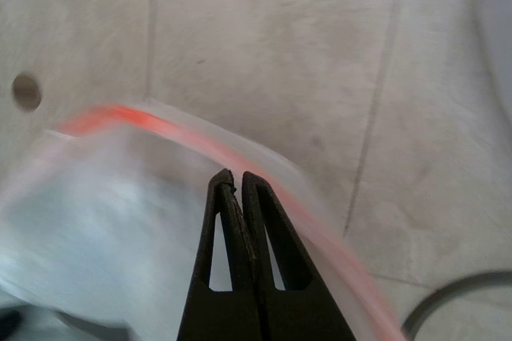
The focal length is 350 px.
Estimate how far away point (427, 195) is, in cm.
42.9
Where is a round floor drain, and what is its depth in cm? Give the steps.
Location: (24, 85)
Edges: (20, 74), (32, 110)
Size in pixels = sqrt((32 - 20)^2 + (110 - 74)^2) = 38 px
True size: about 6.2 cm
Depth = focal length * true size / size in pixels = 350 * 6.2 / 38 = 57.1 cm
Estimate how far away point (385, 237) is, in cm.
45.8
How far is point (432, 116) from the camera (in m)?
0.409
